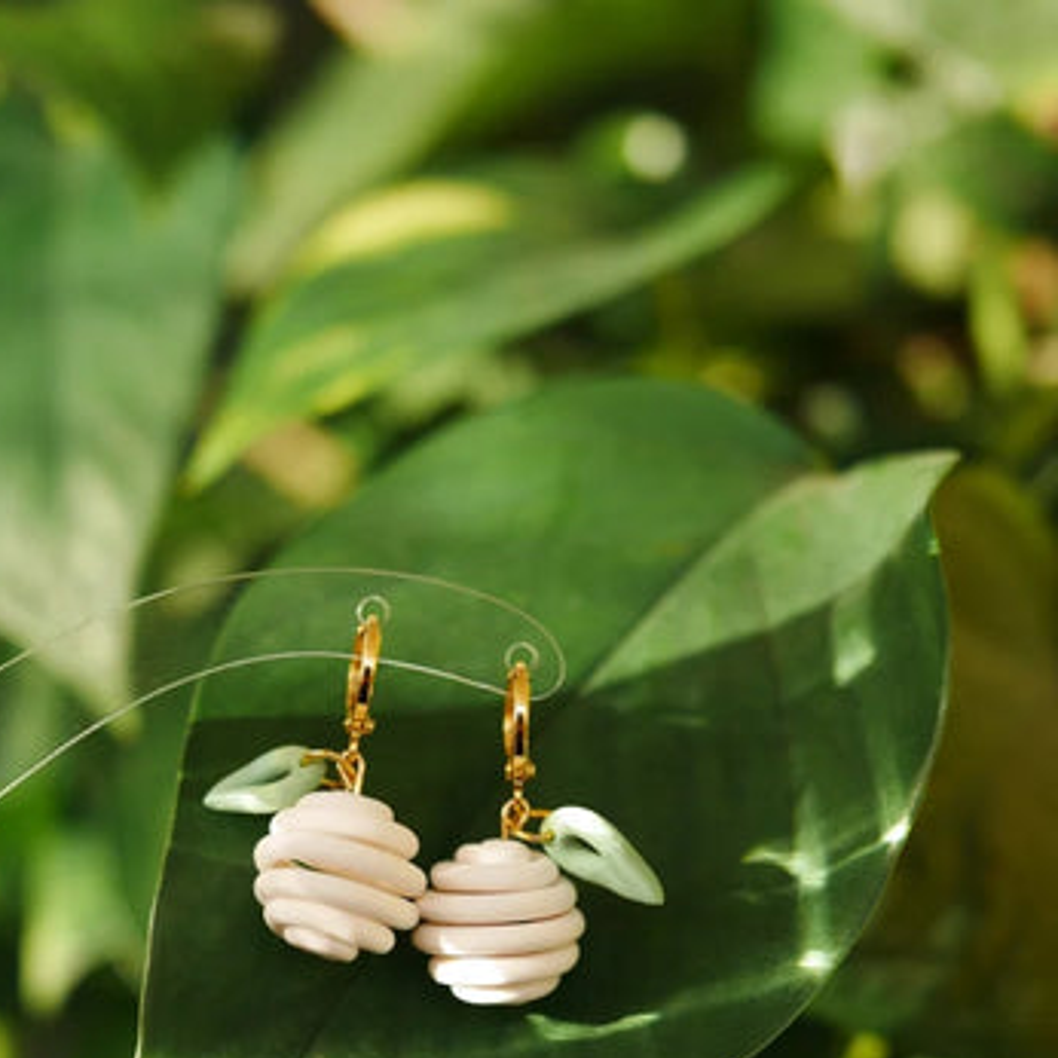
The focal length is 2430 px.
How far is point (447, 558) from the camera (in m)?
0.285
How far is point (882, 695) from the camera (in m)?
0.258
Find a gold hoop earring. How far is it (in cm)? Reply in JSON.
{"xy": [340, 842], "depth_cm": 25.0}
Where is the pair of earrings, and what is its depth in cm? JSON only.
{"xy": [383, 882], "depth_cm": 24.9}
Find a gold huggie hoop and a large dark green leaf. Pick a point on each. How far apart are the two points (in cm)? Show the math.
Gold huggie hoop: pixel (356, 707), depth ≈ 26.3 cm
Large dark green leaf: pixel (652, 732), depth ≈ 26.6 cm
Offset in the image plane ≈ 3.2 cm
Depth offset = 26.6 - 26.3 = 0.3 cm
Distance = sqrt(offset in the image plane^2 + depth offset^2) = sqrt(3.2^2 + 0.3^2) = 3.2 cm
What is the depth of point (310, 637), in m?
0.270
